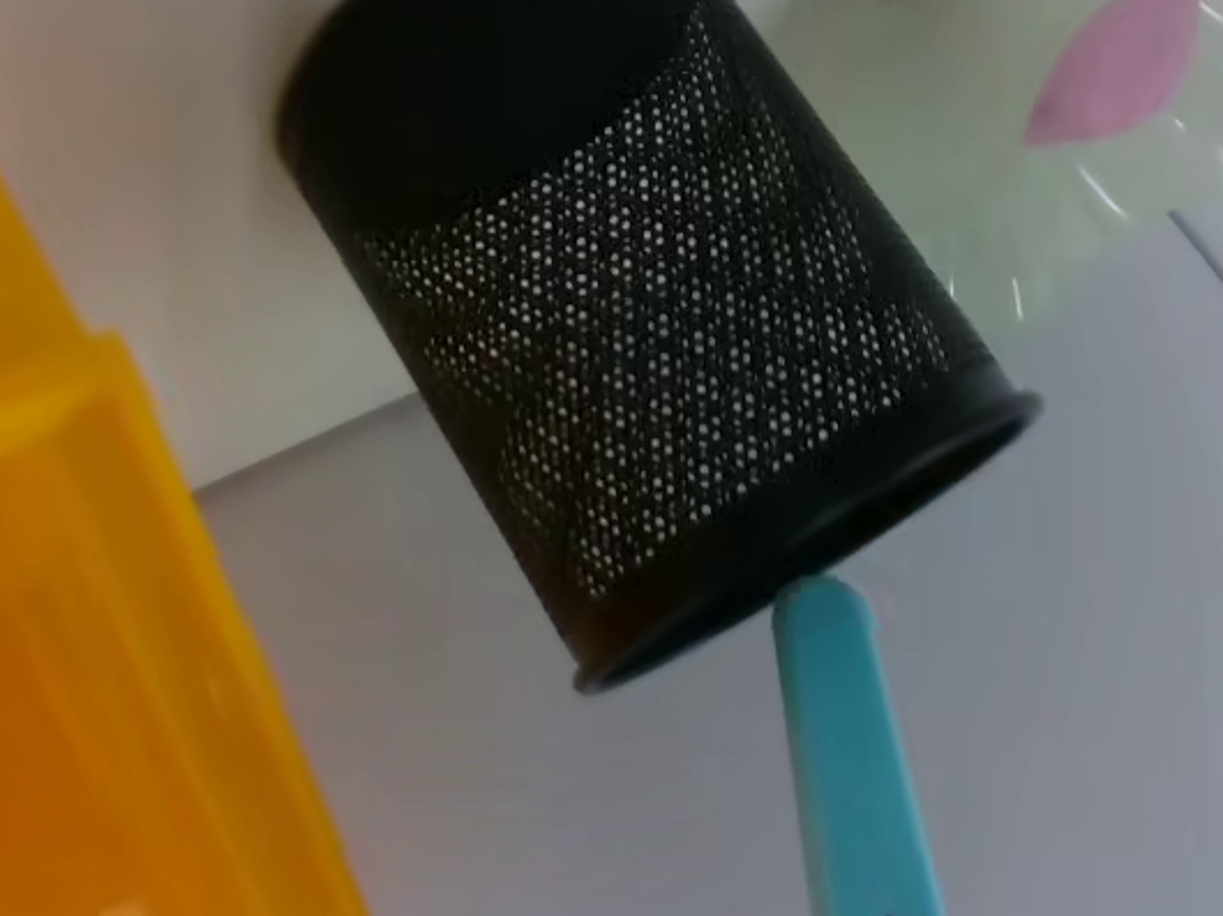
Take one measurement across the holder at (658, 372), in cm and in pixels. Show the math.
Actual span ≈ 7.5 cm
Edges: (415, 386), (823, 124)
Apparent span = √((823 − 415)² + (386 − 124)²) = 485 px
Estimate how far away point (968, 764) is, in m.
0.358
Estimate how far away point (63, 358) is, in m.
0.134
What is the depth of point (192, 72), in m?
0.207
